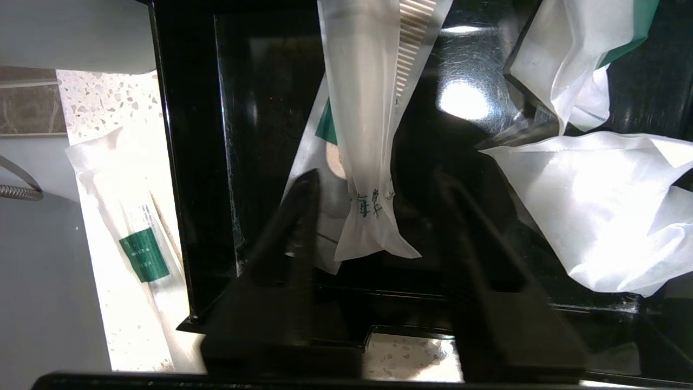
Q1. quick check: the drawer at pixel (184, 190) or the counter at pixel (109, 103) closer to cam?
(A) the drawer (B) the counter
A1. A

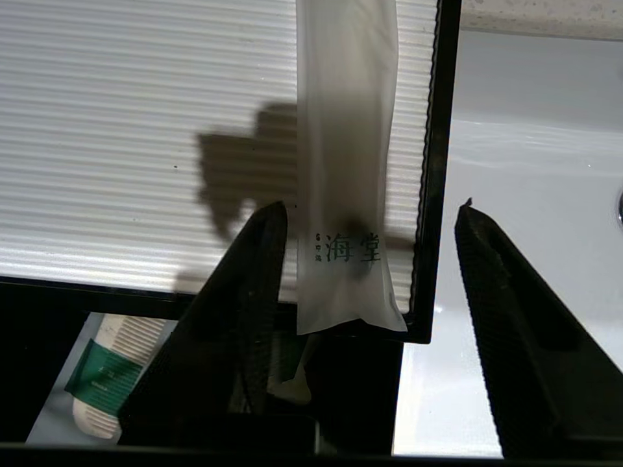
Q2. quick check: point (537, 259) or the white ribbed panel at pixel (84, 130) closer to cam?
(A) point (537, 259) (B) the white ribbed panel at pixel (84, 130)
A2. B

